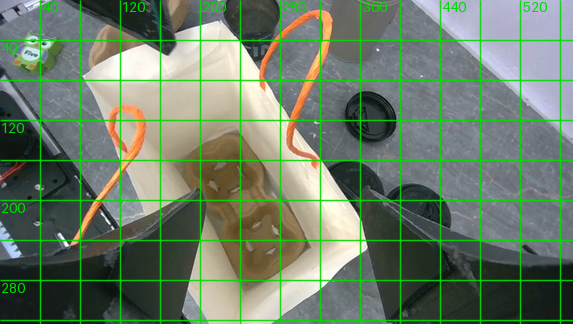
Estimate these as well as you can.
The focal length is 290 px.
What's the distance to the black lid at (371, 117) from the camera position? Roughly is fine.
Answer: 51 cm
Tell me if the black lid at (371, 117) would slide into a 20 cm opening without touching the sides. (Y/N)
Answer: Y
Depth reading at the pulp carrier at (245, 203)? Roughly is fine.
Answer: 42 cm
